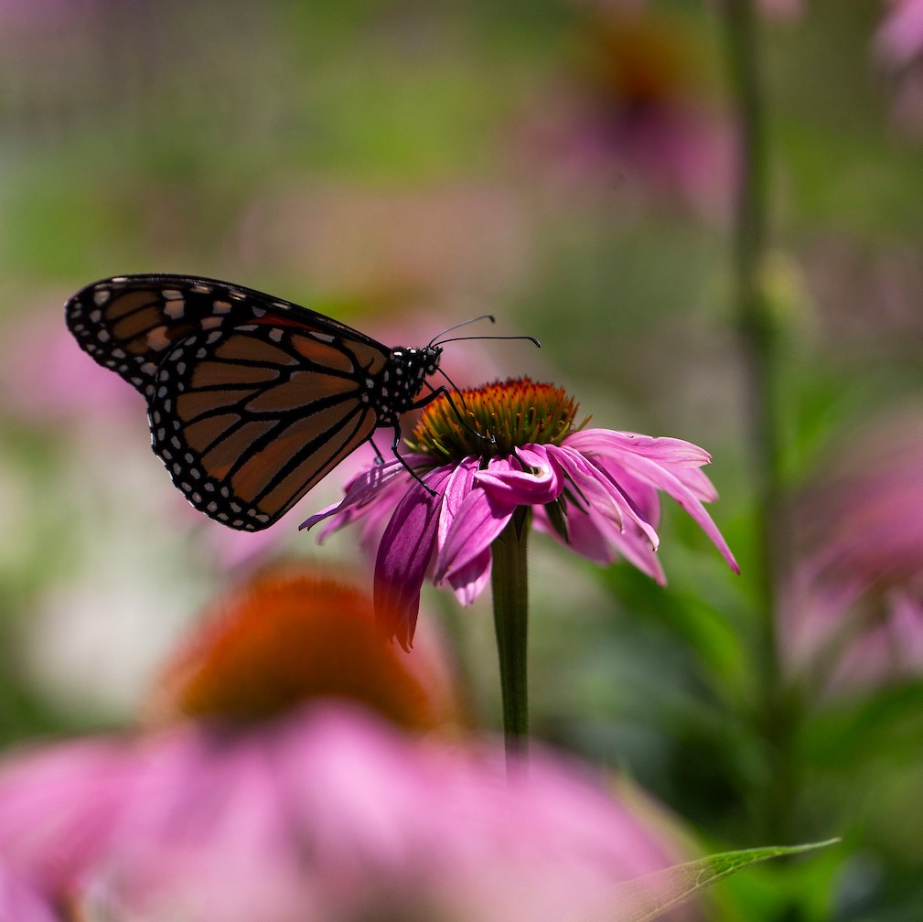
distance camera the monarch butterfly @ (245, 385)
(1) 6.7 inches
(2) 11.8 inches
(2)
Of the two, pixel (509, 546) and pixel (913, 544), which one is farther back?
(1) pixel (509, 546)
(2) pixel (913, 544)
(2)
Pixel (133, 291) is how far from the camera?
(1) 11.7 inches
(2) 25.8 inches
(1)
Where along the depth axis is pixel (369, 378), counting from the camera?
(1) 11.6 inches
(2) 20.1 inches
(1)
